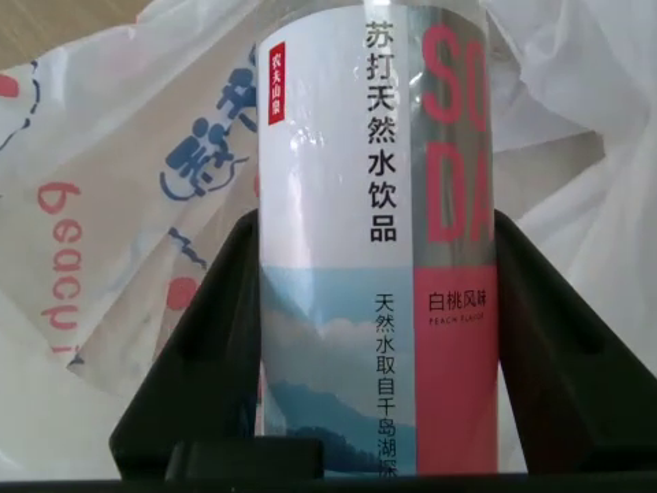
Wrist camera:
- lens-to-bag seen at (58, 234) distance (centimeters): 20
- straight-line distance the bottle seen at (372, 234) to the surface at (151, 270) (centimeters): 16
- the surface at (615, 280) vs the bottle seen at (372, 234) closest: bottle seen at (372, 234)
